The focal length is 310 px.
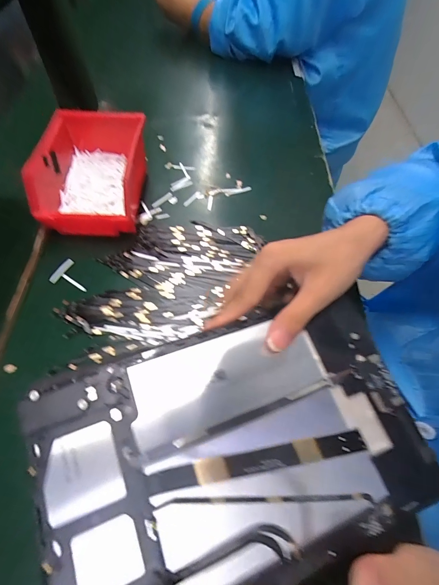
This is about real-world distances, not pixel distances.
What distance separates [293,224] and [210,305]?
0.160m

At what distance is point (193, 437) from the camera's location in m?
0.191

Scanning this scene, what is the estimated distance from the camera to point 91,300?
12.44 inches

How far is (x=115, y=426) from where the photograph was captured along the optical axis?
0.191 meters

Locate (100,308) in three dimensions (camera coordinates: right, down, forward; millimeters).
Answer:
(-120, 16, 311)

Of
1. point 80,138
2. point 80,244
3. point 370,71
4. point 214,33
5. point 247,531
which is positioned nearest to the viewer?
point 247,531

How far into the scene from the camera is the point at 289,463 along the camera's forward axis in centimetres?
19.4

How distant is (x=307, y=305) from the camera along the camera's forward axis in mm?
225

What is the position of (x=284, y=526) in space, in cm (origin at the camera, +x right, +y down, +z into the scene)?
(3.9, 13.8, 18.3)

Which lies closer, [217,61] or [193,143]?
[193,143]

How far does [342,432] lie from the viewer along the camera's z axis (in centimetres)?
20.8

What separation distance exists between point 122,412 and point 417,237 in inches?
10.26

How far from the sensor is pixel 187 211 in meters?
0.388

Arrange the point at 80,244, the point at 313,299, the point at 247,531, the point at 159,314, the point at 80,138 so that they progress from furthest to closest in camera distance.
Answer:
the point at 80,138
the point at 80,244
the point at 159,314
the point at 313,299
the point at 247,531

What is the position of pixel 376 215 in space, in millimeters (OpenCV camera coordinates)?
(130, -64, 255)

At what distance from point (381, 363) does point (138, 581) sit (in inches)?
7.94

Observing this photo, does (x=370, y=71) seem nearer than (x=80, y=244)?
No

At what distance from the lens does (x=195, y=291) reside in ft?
1.076

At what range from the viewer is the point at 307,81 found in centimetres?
66.1

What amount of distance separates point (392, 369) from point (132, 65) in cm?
73.9

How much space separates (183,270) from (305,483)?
0.227 metres

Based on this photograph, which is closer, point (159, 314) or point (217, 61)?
point (159, 314)

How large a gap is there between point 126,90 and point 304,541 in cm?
72.6
